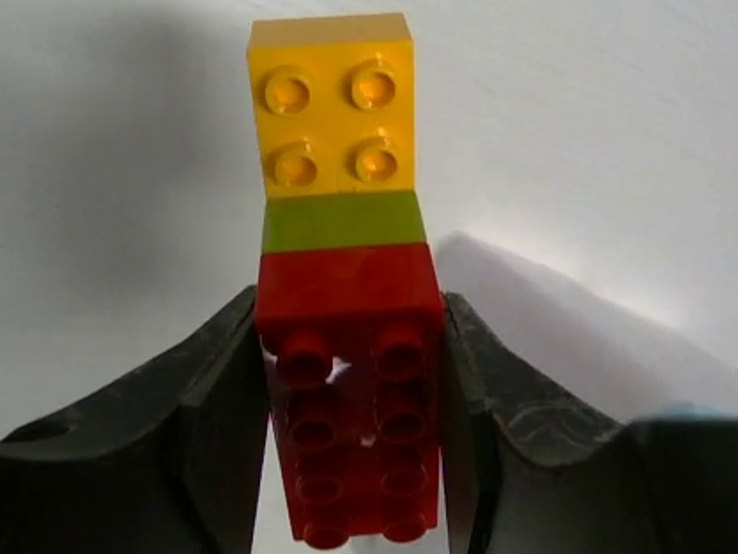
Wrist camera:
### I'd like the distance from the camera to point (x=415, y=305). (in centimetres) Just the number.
11.9

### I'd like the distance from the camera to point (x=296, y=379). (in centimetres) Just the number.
12.0

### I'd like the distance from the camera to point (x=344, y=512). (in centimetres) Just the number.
14.3

